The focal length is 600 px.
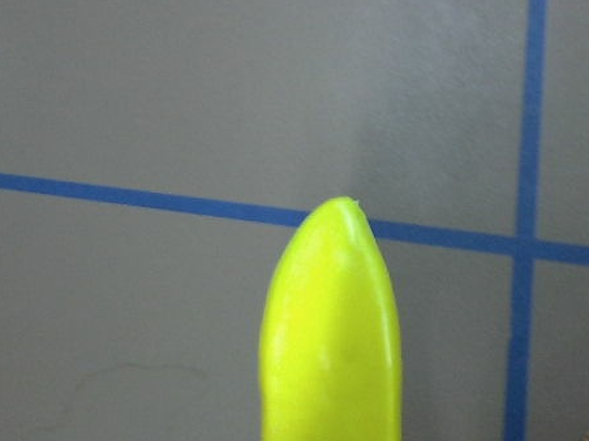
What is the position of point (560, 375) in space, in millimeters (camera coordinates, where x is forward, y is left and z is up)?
(294, -129, -75)

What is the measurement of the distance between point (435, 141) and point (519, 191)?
53 millimetres

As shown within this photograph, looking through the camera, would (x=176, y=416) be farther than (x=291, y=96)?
No

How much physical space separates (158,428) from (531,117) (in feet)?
0.865

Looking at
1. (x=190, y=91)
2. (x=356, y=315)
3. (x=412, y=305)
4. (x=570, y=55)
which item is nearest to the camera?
(x=356, y=315)

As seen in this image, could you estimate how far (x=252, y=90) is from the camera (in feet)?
1.209

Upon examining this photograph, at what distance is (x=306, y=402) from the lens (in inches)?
7.67

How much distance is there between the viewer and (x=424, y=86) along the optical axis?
35.0 cm

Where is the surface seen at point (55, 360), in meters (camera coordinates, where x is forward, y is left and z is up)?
(0.340, 0.136, -0.080)

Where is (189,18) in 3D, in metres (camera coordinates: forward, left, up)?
(0.392, 0.069, 0.133)

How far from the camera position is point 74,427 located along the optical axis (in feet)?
1.073

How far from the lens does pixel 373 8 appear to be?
0.370 meters

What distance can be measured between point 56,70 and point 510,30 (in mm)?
289

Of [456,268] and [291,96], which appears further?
[291,96]

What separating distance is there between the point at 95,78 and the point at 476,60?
239 millimetres

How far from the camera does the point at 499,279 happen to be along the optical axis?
31.2 centimetres

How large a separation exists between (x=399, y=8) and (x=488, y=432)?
246mm

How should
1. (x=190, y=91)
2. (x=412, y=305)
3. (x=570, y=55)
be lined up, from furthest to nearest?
(x=190, y=91) > (x=570, y=55) > (x=412, y=305)

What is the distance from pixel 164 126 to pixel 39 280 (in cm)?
11.9

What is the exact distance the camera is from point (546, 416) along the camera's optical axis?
11.41 inches

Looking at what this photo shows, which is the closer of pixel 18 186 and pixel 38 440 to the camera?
pixel 38 440

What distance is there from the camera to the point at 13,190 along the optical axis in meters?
0.377

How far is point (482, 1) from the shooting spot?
0.359 meters
